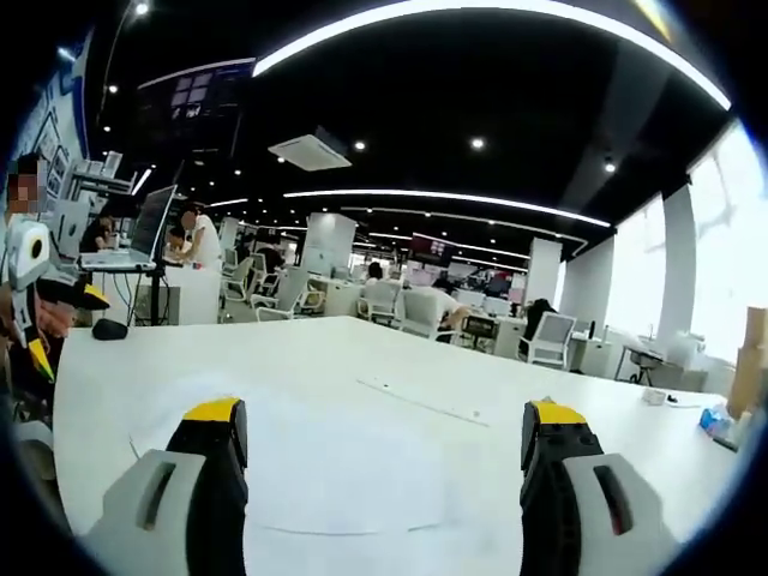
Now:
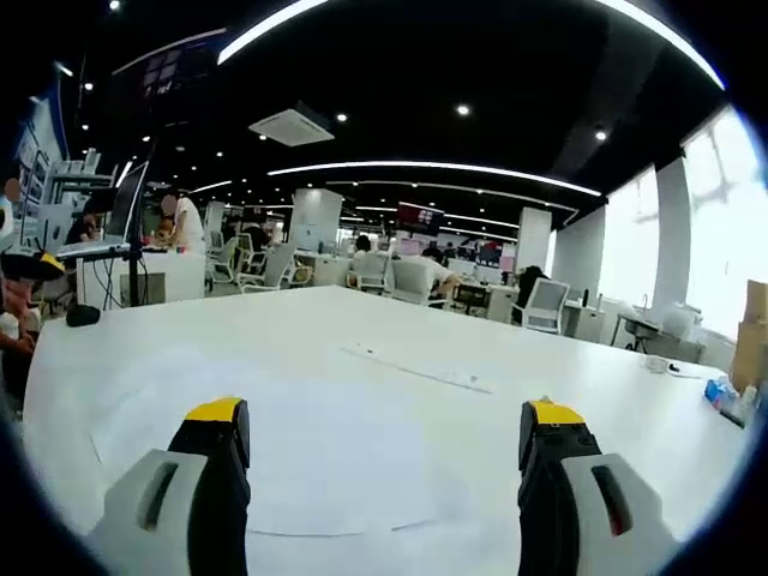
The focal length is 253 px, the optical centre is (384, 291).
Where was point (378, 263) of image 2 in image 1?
[389, 291]
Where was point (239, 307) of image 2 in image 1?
[258, 334]
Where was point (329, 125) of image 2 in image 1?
[346, 152]
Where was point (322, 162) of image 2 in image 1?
[337, 188]
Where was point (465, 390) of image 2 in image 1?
[468, 423]
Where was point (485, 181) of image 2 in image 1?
[496, 212]
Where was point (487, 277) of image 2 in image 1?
[496, 309]
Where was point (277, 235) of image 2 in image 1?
[290, 257]
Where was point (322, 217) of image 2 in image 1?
[335, 242]
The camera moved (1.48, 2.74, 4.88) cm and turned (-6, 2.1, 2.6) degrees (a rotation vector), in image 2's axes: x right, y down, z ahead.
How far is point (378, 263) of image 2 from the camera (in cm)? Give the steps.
Same point in image 1: (389, 291)
Lens distortion: small
Corrected for the turn = (389, 291) rotated by (6, -2.1, -2.6) degrees = (379, 264)
Parallax in x = 379 − 378 = 1 px, too small to triangulate
Depth by eye ≈ 386.6 cm
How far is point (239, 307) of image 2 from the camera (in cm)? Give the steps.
Same point in image 1: (258, 334)
Lens distortion: too large to triangulate
Depth by eye ≈ 59.7 cm
